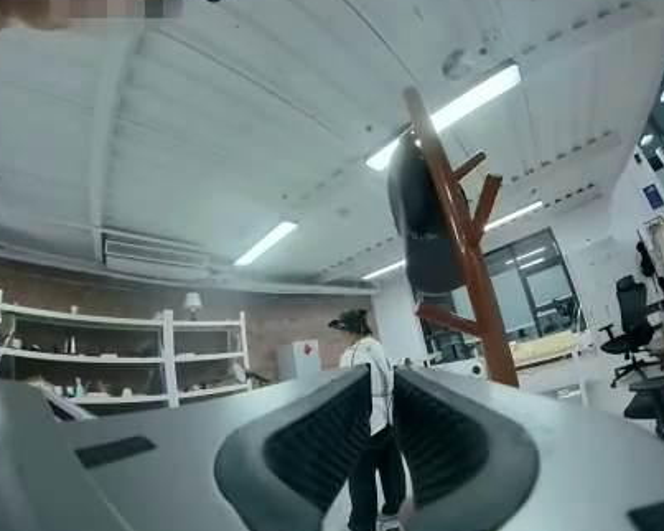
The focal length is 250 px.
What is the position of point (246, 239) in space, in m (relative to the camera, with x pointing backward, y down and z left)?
(-3.445, -0.342, 1.198)

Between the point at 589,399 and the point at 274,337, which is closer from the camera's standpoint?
the point at 589,399

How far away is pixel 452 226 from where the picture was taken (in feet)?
0.960

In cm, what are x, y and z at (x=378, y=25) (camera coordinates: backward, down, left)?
(-104.0, -136.6, -20.4)

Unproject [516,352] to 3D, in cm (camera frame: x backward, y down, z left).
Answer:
(-235.8, 107.2, -211.1)

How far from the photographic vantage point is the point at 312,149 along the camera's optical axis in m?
2.002

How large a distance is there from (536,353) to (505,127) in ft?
7.809

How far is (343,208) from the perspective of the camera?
2997 millimetres

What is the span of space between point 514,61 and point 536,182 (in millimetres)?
2399

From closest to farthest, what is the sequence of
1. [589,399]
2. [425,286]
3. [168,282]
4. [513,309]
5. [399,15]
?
[425,286] < [399,15] < [589,399] < [168,282] < [513,309]

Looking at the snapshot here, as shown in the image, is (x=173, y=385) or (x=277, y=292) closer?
(x=173, y=385)

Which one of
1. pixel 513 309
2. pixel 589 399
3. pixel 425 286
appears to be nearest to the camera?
pixel 425 286

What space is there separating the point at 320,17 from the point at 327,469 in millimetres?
1689

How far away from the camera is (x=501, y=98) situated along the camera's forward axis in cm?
148.6

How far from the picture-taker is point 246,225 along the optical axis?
308.3 centimetres

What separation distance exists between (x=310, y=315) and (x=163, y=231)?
306.9cm

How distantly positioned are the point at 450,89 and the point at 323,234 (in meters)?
2.561

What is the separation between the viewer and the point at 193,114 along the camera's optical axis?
1518mm

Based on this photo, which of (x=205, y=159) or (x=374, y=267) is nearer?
(x=205, y=159)

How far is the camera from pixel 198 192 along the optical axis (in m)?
2.343

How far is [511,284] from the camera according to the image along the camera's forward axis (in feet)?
13.960

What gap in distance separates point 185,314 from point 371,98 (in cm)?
370.5

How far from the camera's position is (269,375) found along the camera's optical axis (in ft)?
13.464
